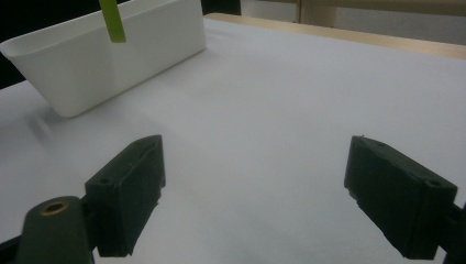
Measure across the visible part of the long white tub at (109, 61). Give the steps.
Actual size ≈ 25.5 cm
Opposite edges: (28, 81), (203, 25)
Size in pixels = sqrt((203 - 28)^2 + (81 - 25)^2) = 184 px
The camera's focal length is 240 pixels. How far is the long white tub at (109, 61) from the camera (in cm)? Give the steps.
Distance = focal length * actual size / size in pixels = 240 * 25.5 / 184 = 33.3 cm
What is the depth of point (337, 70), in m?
0.33
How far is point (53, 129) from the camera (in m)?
0.31
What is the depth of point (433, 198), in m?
0.06
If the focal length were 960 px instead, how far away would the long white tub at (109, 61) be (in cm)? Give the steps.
Distance = focal length * actual size / size in pixels = 960 * 25.5 / 184 = 133.0 cm
